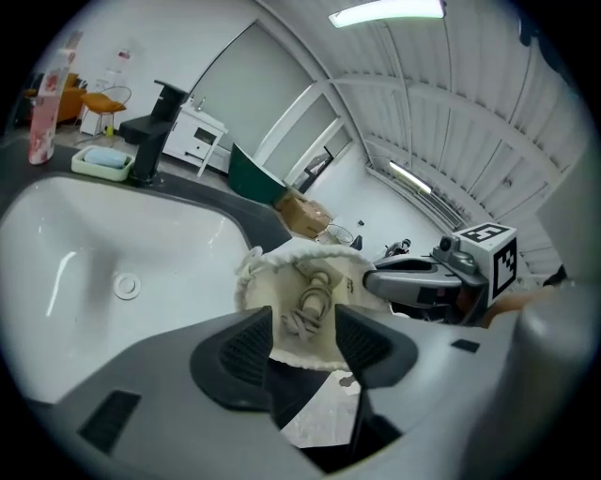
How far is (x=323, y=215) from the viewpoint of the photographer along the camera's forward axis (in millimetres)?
2784

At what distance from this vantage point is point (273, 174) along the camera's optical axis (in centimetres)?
290.3

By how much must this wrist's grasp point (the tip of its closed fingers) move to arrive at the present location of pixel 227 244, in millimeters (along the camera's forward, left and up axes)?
(166, 158, 43)

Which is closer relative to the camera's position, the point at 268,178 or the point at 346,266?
the point at 346,266

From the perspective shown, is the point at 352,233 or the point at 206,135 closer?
the point at 206,135

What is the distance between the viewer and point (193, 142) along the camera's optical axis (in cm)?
135.2

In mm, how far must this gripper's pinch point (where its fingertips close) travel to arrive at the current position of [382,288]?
76

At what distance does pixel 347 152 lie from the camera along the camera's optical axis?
3.269 meters

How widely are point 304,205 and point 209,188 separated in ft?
8.062

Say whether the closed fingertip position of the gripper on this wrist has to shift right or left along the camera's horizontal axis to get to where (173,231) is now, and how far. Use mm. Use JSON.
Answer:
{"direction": "left", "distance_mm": 253}

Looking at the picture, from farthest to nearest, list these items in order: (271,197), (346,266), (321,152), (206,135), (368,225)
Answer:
(368,225), (321,152), (271,197), (206,135), (346,266)

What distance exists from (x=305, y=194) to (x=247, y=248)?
12.450ft

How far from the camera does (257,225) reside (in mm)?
362

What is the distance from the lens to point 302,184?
3.779 meters

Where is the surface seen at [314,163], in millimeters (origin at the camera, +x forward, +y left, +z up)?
(3397, -366, 1964)

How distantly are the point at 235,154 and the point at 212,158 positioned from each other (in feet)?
1.875

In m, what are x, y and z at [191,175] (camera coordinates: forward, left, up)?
(1.572, 1.500, 0.878)

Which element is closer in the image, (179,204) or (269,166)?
(179,204)

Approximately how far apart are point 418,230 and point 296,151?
3.706 meters

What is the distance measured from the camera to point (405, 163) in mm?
2615

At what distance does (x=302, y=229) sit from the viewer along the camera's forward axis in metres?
2.696

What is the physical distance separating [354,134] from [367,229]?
105.45 inches

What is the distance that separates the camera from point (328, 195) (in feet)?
13.517

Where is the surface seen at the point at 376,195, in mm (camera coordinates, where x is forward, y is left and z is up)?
(4024, -2385, 1377)

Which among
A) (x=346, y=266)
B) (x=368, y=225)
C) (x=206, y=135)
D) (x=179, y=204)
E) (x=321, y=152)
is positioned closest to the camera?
(x=346, y=266)

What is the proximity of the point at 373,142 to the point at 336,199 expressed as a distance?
2021 mm
